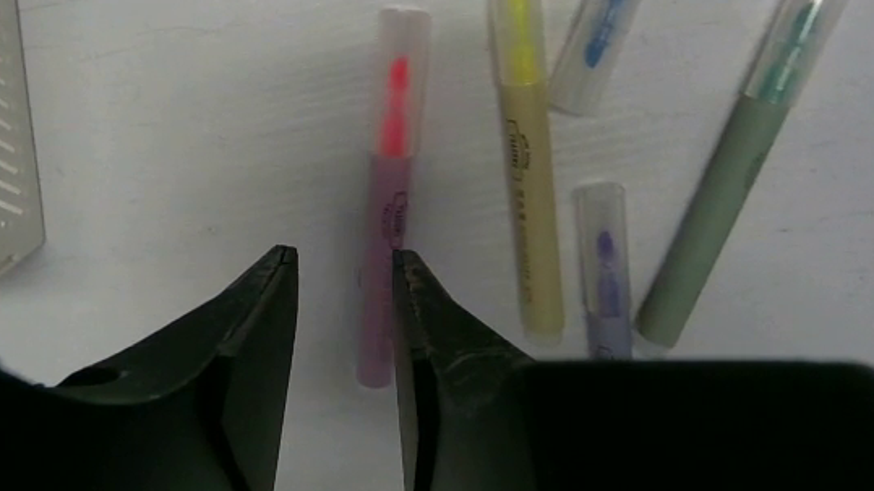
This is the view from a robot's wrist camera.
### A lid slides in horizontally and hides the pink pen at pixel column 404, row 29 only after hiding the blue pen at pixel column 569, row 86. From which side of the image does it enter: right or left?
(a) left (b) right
b

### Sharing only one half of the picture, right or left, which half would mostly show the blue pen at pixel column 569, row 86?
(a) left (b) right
b

